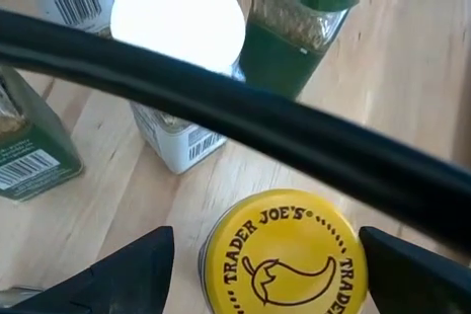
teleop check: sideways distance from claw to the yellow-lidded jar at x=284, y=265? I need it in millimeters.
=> Right: 3 millimeters
